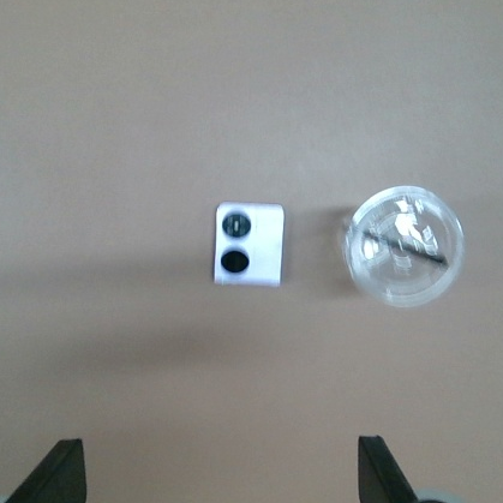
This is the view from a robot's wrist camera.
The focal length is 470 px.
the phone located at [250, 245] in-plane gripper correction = 1 cm to the right / 5 cm up
